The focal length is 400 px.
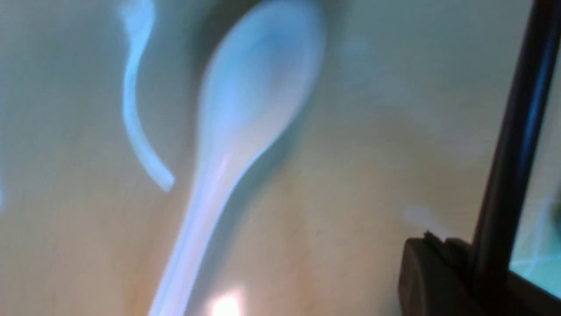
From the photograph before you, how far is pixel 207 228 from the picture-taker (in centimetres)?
23.5

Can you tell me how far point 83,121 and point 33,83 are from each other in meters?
0.026

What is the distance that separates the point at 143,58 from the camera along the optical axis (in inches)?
7.10

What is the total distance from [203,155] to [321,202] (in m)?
0.074

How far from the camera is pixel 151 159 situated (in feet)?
0.681

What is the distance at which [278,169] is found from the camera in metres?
0.219

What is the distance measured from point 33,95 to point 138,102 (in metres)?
0.046

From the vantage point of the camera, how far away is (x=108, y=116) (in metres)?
0.193

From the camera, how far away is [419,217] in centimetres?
24.9

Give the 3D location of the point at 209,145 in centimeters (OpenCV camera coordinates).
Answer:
(-4.1, -1.0, 20.7)

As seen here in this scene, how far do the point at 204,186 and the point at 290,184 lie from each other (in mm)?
48

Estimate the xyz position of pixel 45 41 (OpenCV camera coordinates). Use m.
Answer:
(-0.104, -0.053, 0.172)

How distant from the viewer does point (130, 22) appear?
0.172 m

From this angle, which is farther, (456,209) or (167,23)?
(456,209)

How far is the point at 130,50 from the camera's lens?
0.178 m

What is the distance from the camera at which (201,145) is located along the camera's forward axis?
206 mm

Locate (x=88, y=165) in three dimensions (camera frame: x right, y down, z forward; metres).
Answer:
(-0.103, 0.000, 0.206)

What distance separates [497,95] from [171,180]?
17.8 cm

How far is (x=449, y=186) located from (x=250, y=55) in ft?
0.462
